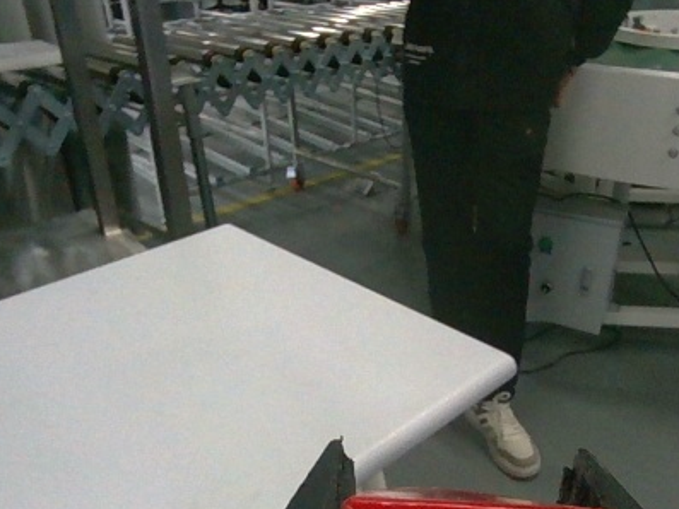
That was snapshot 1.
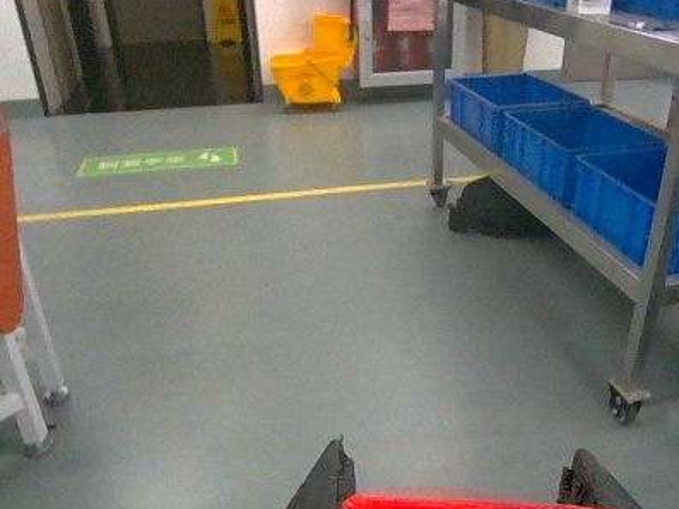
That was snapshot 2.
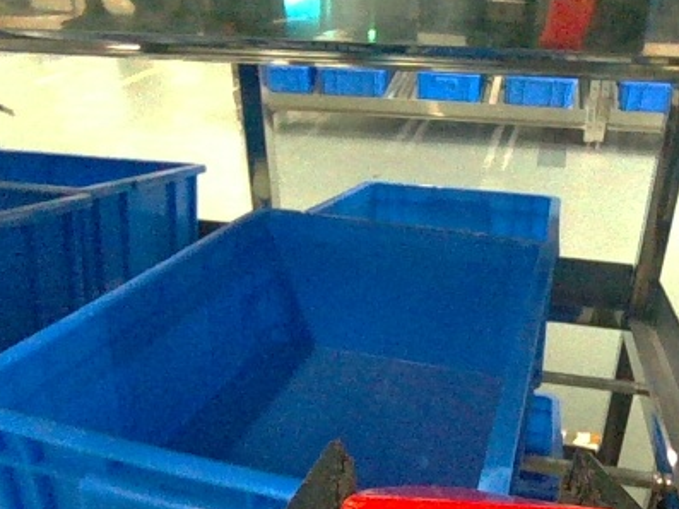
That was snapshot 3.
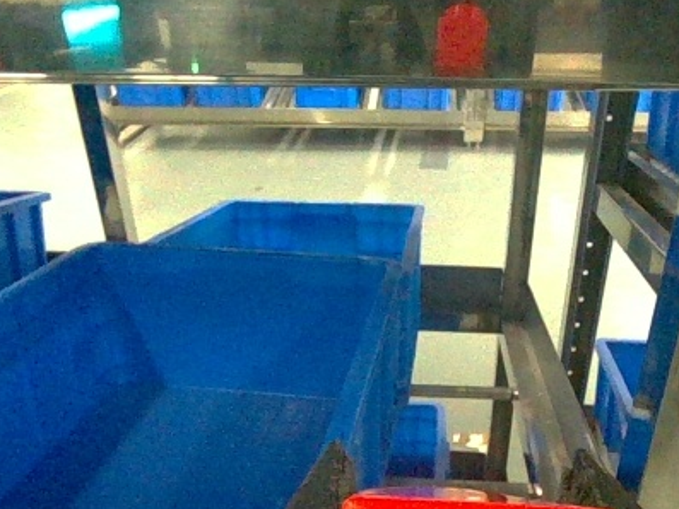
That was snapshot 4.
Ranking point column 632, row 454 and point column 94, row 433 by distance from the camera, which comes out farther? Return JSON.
{"result": "point column 94, row 433"}

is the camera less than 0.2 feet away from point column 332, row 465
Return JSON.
{"result": false}

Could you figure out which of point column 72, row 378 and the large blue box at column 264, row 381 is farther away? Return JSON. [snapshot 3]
{"result": "large blue box at column 264, row 381"}

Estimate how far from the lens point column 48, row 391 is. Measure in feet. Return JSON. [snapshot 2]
{"result_ft": 5.8}

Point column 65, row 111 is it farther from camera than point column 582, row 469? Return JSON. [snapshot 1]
{"result": true}

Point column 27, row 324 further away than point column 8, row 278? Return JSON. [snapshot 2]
{"result": true}

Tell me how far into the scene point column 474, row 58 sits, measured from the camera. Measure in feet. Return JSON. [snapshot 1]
{"result_ft": 4.5}

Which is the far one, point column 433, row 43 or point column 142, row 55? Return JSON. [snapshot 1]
{"result": "point column 433, row 43"}

